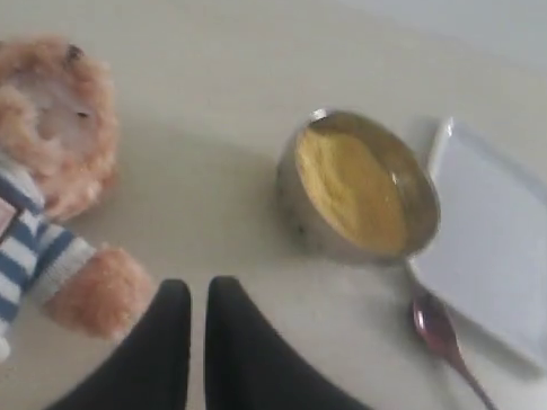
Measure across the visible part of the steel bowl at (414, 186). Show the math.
Real size ≈ 12.3 cm
Edges: (294, 133), (414, 253)
Size in the image = √((414 − 294)² + (253 − 133)²) = 170 px
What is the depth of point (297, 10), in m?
0.613
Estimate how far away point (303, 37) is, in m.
0.592
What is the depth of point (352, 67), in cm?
60.0
